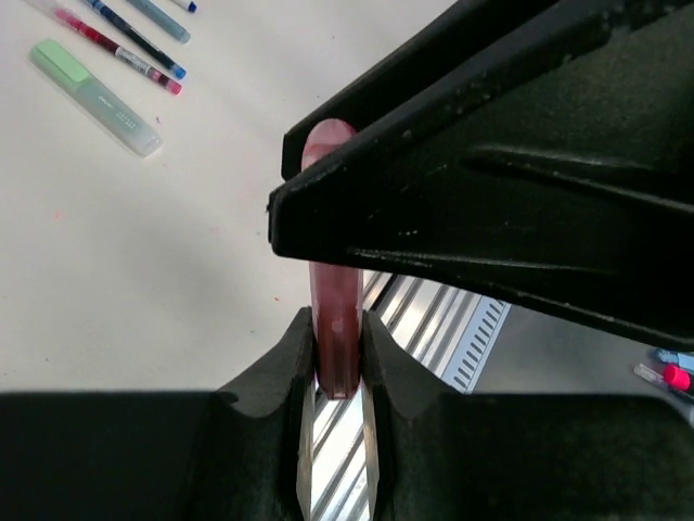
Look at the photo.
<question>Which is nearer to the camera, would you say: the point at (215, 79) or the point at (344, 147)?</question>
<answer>point at (344, 147)</answer>
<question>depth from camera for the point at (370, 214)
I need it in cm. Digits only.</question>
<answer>7.1</answer>
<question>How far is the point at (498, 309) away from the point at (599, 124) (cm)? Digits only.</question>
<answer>45.5</answer>
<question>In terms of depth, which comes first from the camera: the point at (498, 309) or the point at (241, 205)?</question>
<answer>point at (241, 205)</answer>
